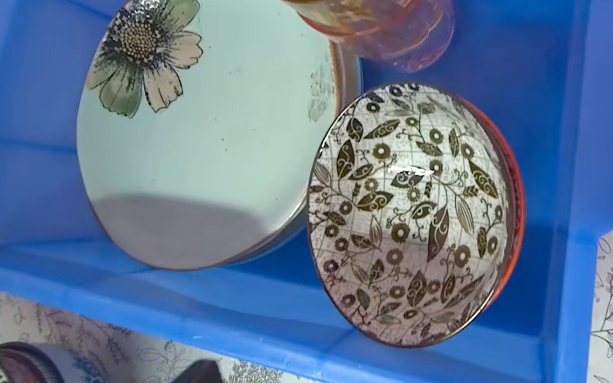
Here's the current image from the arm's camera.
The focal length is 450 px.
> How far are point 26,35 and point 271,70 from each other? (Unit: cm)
roughly 15.4 cm
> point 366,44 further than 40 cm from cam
no
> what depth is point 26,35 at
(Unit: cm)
Looks like 33.9 cm.
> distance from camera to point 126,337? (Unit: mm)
399 mm.
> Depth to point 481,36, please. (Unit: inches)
The depth is 10.5 in.
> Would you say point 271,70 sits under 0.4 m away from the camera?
yes
